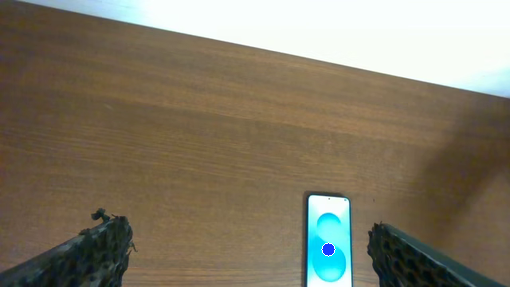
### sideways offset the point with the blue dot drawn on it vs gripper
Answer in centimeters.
Right: 11.7 cm.

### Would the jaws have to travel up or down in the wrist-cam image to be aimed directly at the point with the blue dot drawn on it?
Down.

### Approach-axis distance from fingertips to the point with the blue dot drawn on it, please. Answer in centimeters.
Roughly 22.6 cm.

